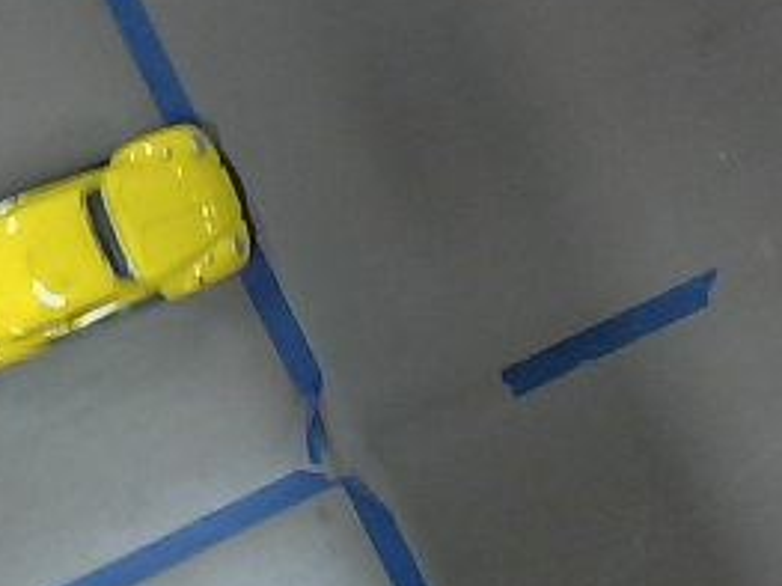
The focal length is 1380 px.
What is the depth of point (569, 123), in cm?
43.3
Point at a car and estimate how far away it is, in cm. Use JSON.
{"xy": [10, 275], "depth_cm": 40.4}
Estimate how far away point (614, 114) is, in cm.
43.2
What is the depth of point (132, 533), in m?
0.451
